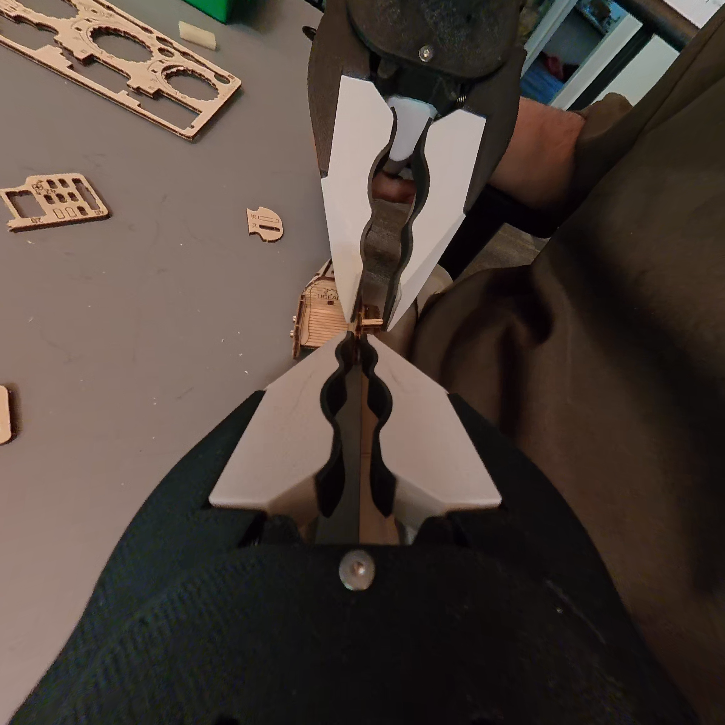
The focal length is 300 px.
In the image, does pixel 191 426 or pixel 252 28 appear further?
pixel 252 28

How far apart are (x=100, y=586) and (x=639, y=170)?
0.306 metres

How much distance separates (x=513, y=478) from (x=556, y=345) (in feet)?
0.510

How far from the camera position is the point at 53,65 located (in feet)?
0.571

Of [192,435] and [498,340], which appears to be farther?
[498,340]

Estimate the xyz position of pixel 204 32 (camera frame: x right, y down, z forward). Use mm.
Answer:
(-125, -261, 241)

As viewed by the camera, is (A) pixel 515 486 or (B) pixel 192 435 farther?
(B) pixel 192 435

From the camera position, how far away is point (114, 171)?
0.552 ft

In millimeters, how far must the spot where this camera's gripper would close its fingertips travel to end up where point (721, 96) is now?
244

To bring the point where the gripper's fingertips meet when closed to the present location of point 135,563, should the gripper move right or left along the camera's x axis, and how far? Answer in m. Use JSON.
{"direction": "left", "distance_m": 0.040}

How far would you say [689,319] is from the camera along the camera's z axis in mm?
148

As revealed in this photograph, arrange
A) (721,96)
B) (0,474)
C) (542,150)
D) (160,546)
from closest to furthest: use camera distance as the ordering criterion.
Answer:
1. (160,546)
2. (0,474)
3. (721,96)
4. (542,150)

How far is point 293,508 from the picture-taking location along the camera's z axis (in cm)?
6.5

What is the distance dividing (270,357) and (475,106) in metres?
0.151

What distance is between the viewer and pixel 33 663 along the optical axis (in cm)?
9.1

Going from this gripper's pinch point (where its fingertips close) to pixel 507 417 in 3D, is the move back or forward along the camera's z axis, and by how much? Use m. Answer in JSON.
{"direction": "forward", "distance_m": 0.040}

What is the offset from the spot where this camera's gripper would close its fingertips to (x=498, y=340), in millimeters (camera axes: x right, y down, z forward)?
(101, -2, 74)

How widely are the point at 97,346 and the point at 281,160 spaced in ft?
0.609

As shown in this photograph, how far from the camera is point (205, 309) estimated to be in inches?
6.27

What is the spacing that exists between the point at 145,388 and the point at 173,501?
9.0 cm

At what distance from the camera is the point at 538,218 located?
326 mm

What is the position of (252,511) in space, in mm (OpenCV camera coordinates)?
(-23, 31, 63)

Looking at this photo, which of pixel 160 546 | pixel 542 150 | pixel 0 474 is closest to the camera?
pixel 160 546

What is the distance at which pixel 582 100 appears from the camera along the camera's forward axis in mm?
502

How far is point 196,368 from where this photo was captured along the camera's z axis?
146mm

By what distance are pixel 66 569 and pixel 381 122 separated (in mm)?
205

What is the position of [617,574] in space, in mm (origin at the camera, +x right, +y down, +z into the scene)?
(122, 101, 146)
